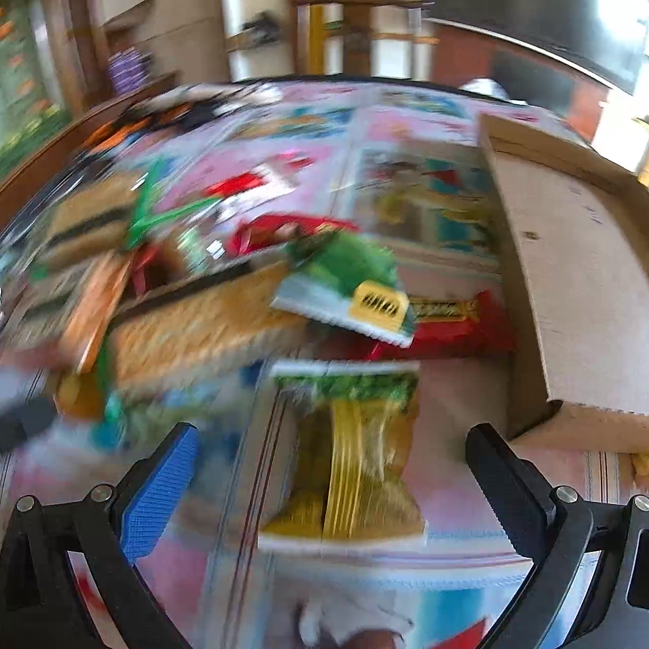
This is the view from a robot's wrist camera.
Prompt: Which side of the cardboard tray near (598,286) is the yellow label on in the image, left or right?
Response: left

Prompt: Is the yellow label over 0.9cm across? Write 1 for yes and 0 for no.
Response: 1

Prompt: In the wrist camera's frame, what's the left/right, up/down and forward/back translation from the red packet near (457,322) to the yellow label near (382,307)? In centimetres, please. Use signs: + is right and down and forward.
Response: [-3.3, -0.5, -1.2]

